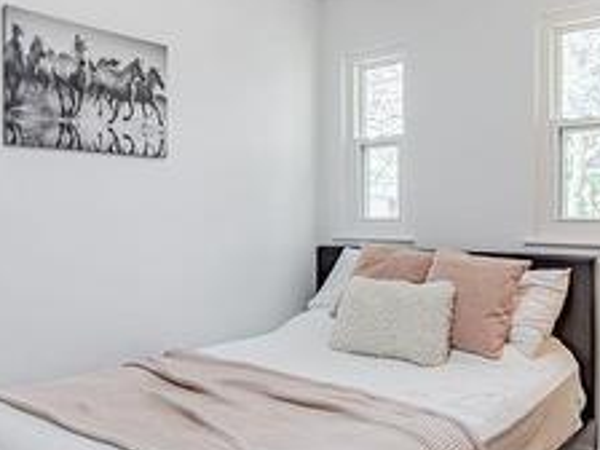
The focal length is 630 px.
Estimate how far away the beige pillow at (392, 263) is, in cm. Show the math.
Edge pixels: (356, 259), (430, 267)
Physical span ≈ 36.8 cm
Span in pixels = √((430 - 356)² + (267 - 259)²) = 74 px
Depth = focal length × physical span / span in pixels = 630 × 36.8 / 74 = 313.3 cm
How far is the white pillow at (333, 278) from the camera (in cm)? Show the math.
Edge pixels: (357, 247), (317, 310)
Physical span ≈ 41.1 cm
Span in pixels = √((357 - 317)² + (310 - 247)²) = 75 px
Depth = focal length × physical span / span in pixels = 630 × 41.1 / 75 = 345.2 cm
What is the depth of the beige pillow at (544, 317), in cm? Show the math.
Edge pixels: (549, 268), (526, 357)
Physical span ≈ 41.1 cm
Span in pixels = √((549 - 526)² + (357 - 268)²) = 92 px
Depth = focal length × physical span / span in pixels = 630 × 41.1 / 92 = 281.4 cm
